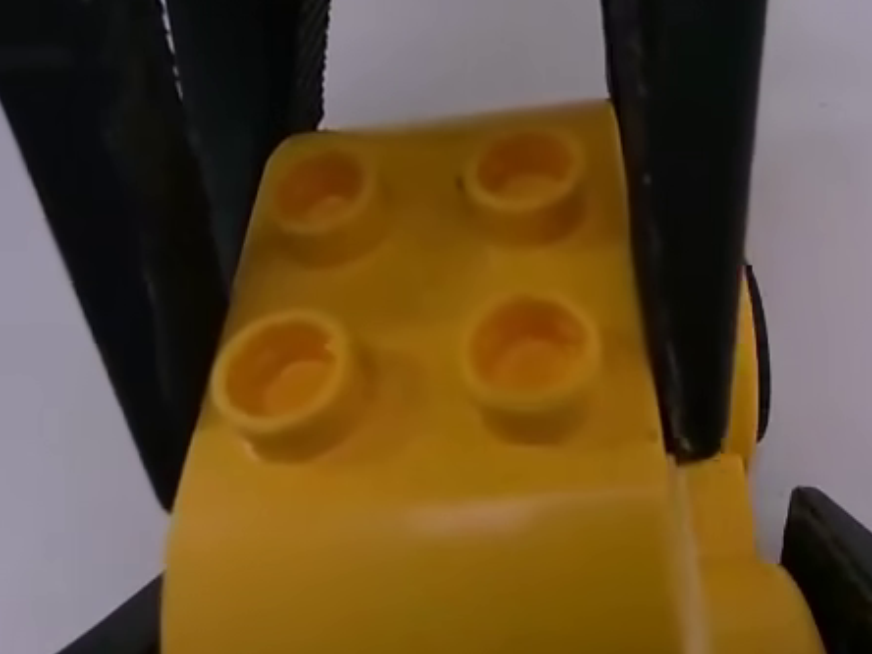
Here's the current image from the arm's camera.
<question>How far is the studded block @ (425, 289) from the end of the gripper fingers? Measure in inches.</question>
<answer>The studded block @ (425, 289) is 1.9in away.</answer>
